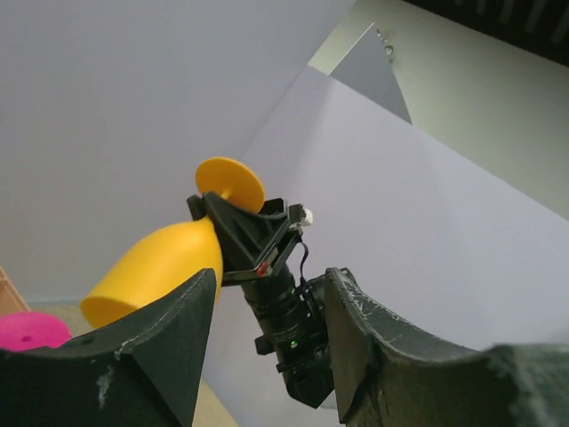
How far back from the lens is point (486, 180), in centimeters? 83.1cm.
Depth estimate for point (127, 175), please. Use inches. 32.7in.
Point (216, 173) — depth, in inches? 12.9in.
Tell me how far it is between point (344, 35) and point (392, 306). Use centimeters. 211.2cm.
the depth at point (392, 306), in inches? 34.0in.
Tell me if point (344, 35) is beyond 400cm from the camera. Nope.
